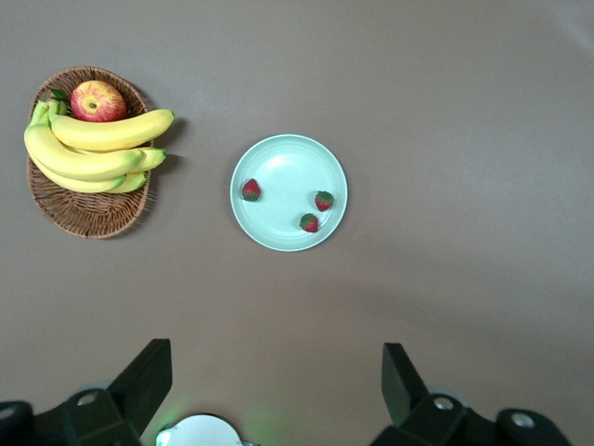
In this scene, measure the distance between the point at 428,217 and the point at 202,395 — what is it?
1.805 feet

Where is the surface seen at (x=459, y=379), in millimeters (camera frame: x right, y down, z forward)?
(313, 298, 698)

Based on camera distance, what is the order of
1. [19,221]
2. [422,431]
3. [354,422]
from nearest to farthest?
1. [422,431]
2. [19,221]
3. [354,422]

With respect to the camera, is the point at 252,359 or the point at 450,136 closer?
the point at 450,136

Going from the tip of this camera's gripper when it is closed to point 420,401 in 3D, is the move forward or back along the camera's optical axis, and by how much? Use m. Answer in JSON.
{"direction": "back", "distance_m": 0.055}

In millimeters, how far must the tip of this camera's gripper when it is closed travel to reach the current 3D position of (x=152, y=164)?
487

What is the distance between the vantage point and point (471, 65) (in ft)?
1.97

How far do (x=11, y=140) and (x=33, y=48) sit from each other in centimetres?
16.0

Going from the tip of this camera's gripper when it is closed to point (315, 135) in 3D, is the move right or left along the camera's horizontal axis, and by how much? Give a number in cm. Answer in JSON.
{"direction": "right", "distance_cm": 3.6}

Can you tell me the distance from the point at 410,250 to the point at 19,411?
622mm

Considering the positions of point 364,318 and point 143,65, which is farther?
point 364,318

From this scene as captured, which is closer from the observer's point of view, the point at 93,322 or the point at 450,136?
the point at 450,136

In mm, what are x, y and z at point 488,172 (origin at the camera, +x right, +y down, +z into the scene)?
(333, -96, 630)

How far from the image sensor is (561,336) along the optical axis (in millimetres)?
684

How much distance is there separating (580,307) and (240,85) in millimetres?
744

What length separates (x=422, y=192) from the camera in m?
0.64

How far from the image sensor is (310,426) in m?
0.72

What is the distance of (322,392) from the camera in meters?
0.70

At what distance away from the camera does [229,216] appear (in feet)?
2.11

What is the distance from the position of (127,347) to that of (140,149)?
38.4cm

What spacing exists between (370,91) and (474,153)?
0.21 m

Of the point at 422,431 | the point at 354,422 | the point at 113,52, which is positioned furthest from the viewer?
the point at 354,422

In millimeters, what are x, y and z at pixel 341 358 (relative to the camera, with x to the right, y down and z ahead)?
(79, 252, 691)

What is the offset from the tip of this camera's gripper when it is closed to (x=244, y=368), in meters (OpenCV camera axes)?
(-0.097, 0.211, 0.531)

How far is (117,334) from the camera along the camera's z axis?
683mm

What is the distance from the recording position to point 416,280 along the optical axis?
664mm

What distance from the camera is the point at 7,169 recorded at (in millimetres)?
629
